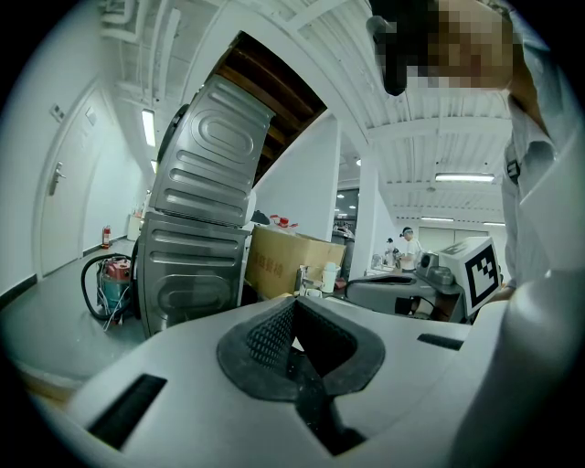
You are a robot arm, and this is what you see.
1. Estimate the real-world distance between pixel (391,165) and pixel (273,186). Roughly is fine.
about 2.6 m
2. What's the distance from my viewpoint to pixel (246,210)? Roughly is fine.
about 0.8 m
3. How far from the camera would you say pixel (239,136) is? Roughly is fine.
about 0.7 m
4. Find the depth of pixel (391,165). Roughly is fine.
about 2.5 m
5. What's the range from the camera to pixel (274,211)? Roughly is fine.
about 1.9 m
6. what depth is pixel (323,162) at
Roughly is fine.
about 1.5 m
